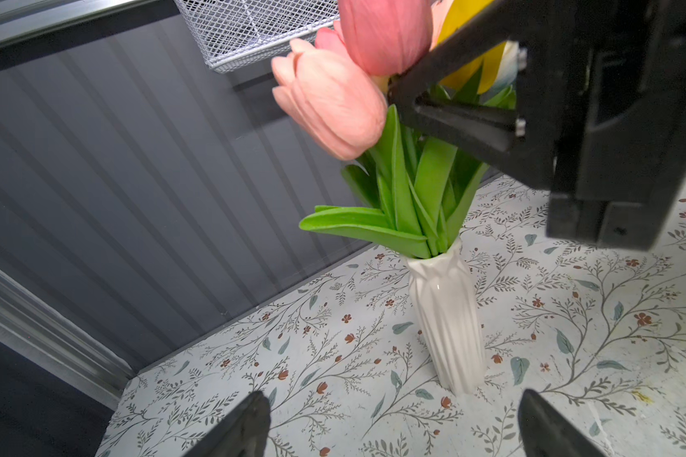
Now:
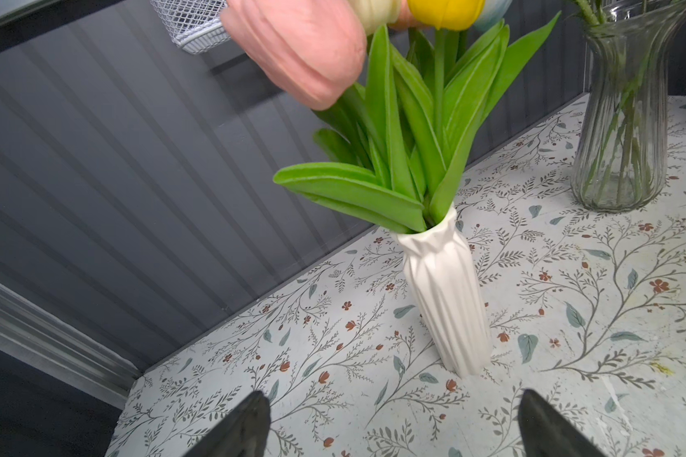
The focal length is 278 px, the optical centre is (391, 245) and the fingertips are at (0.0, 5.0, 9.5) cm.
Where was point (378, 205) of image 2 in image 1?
[387, 242]
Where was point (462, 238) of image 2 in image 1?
[464, 264]
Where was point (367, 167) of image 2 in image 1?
[378, 207]
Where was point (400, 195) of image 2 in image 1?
[407, 235]
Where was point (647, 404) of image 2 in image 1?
[628, 429]
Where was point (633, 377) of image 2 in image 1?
[616, 404]
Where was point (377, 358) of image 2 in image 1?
[375, 372]
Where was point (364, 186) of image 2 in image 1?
[375, 231]
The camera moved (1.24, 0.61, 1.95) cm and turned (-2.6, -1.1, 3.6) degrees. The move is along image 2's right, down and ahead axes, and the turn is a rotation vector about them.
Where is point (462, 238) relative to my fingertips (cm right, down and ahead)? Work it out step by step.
Same point in image 1: (464, 264)
Lens distortion: small, but non-square pixels can throw off triangulation
Depth by eye ≈ 21.8 cm
Right of the camera = (x - centre x) × depth / focal length = (462 - 391) × 21.8 / 278 = 5.6 cm
Down from the camera = (y - centre y) × depth / focal length = (238 - 245) × 21.8 / 278 = -0.5 cm
From the fingertips = (right, down, depth) - fingertips = (5.6, -0.5, 21.8) - (0.0, 5.0, 9.5) = (5.6, -5.5, 12.3) cm
Between the fingers? no
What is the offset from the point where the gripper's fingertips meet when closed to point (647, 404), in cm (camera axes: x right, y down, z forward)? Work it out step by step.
Same point in image 1: (628, 429)
Lens distortion: small
Without the rotation = (628, 429) rotated by (2.6, 1.1, -3.6) degrees = (641, 399)
Shift in x = 641 - 647 = -6 px, too small to triangulate
Depth by eye ≈ 22.6 cm
Right of the camera ≈ 21.0 cm
Down from the camera ≈ 12.1 cm
From the fingertips = (right, down, depth) - fingertips = (21.0, 12.1, 22.6) - (0.0, 5.0, 9.5) = (21.0, 7.1, 13.1) cm
Between the fingers? no
